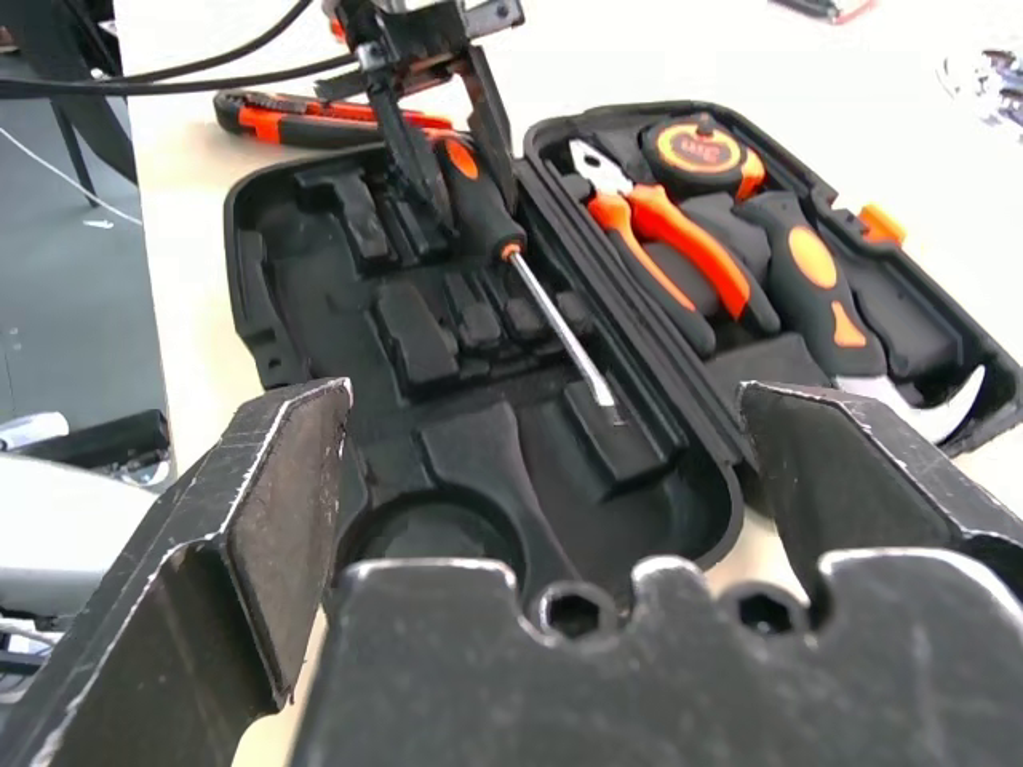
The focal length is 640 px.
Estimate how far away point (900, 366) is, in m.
0.261
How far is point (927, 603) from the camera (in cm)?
4.7
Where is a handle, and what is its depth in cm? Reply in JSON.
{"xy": [808, 286], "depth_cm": 27.9}
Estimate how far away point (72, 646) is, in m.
0.052
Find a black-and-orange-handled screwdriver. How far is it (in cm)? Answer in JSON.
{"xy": [694, 155], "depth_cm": 33.5}
